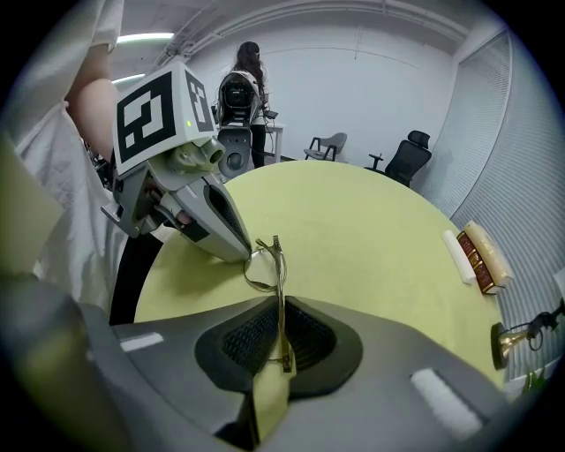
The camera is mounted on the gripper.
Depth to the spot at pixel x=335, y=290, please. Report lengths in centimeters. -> 14.9
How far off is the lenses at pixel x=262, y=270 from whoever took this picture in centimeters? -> 16.2
